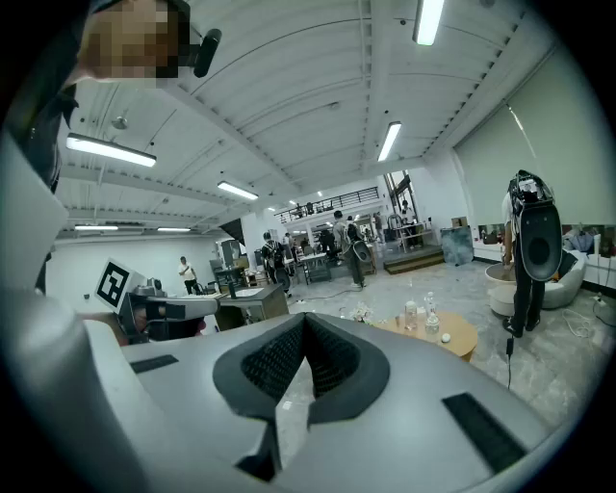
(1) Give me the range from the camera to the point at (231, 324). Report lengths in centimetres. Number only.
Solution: 164.1
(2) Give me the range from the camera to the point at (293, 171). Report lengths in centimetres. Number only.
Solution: 321.7
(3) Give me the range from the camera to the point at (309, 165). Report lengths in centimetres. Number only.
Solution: 308.7
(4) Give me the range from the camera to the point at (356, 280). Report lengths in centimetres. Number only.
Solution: 299.3
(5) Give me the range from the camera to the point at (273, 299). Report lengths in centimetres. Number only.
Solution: 145.3
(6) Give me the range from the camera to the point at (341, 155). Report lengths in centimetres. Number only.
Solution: 288.5
